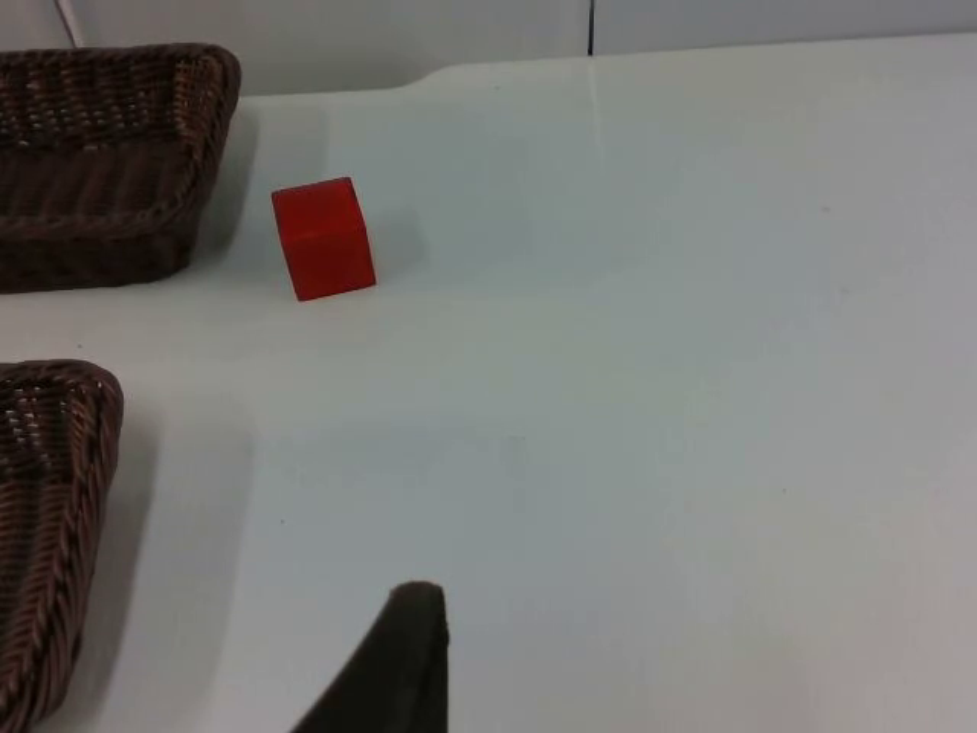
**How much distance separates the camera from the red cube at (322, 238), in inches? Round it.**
~21 inches

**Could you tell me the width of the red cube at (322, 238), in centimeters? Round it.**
~5 centimeters

